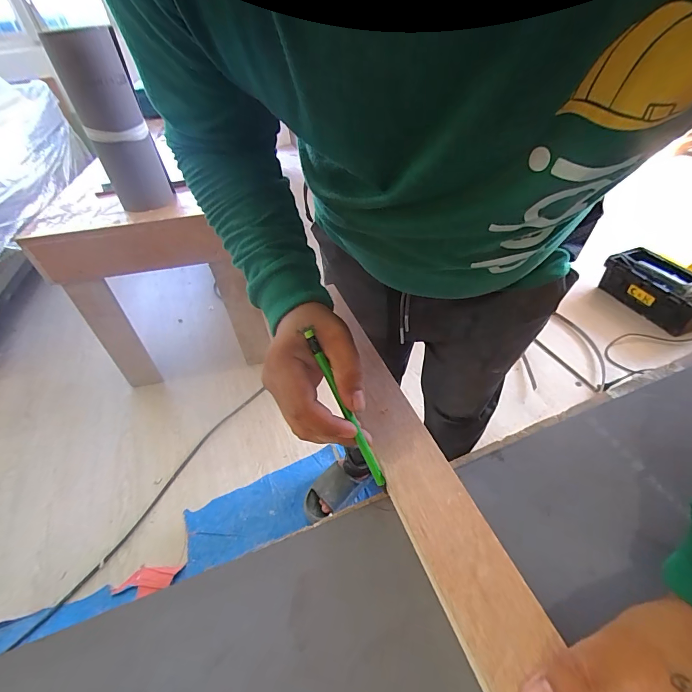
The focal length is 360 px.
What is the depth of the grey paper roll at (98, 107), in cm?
97.7
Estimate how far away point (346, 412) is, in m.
0.281
